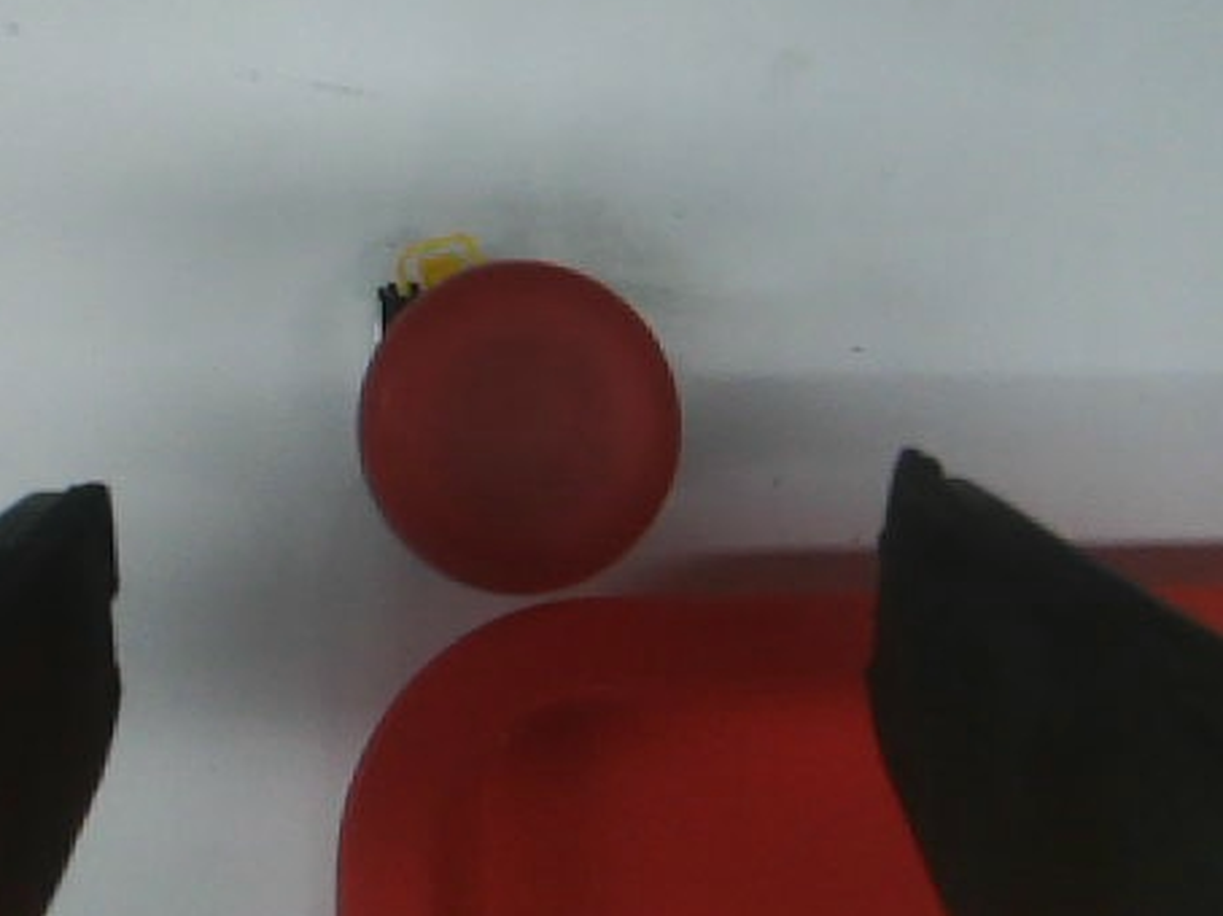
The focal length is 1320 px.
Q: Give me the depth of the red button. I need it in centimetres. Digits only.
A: 15.8
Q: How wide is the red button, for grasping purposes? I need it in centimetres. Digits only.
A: 3.9
